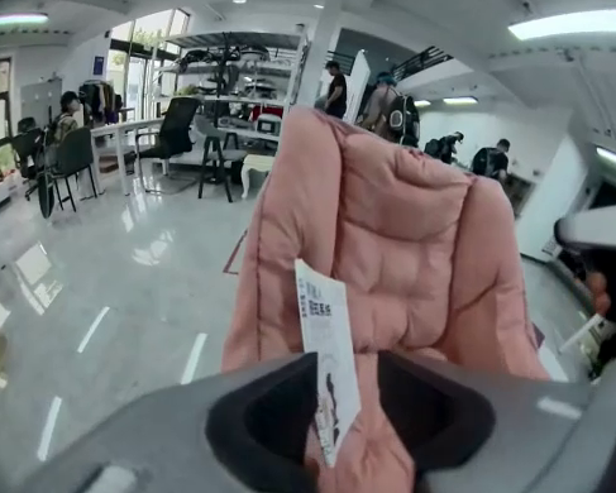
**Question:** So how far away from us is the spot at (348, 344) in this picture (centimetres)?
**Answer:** 34

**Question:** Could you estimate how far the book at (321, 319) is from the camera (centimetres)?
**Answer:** 28

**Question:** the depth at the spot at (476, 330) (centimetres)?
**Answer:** 33

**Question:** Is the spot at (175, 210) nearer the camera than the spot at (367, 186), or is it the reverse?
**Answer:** spot at (367, 186)

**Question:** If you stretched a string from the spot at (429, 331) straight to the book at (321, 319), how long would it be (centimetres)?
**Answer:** 33

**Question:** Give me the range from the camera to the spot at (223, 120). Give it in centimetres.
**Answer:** 214

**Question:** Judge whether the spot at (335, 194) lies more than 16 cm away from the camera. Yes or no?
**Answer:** Yes.

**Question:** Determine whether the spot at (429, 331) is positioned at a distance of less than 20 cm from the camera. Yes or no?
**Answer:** No.

